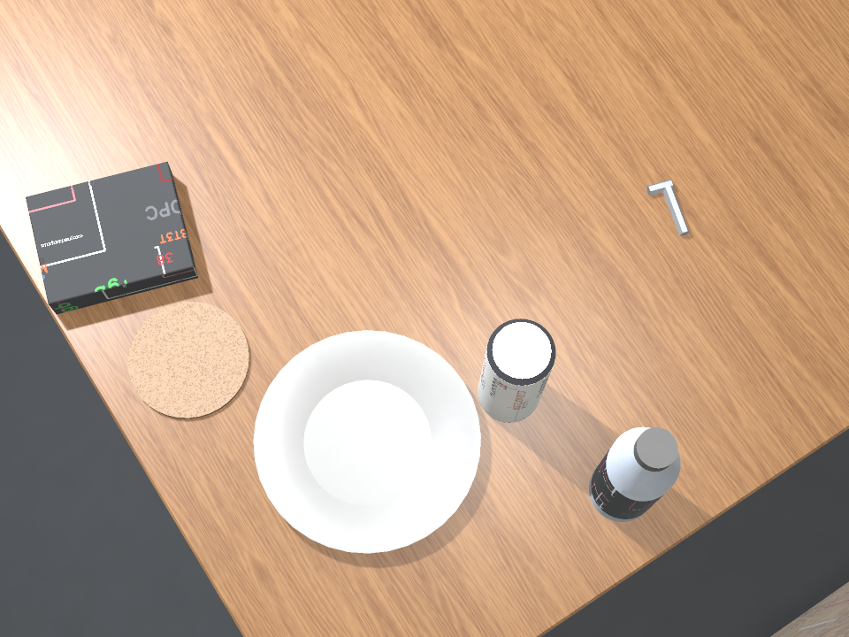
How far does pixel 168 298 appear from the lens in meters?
1.191

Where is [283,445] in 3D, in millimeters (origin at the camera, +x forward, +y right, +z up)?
(1144, -118, -106)

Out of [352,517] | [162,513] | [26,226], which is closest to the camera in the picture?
[352,517]

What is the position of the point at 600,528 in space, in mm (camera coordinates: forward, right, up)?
(1138, 147, -175)

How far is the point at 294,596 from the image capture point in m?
1.117

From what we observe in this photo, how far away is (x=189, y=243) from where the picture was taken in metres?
1.201

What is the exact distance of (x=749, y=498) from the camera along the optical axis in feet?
6.899

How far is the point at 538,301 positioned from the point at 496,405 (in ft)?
0.406

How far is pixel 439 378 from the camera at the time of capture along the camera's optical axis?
1161 mm

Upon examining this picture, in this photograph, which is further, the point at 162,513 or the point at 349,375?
the point at 162,513

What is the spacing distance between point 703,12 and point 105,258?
0.595 metres

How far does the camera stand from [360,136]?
124.0cm

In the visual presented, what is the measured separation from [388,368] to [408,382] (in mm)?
21

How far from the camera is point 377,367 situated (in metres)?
1.167

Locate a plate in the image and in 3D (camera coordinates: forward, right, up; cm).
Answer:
(367,441), at (115.2, -4.8, -10.4)

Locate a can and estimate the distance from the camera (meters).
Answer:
(516, 370), 1.038 meters

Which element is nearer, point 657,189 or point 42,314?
point 657,189

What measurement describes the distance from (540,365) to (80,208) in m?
0.431

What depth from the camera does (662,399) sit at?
1.172 m
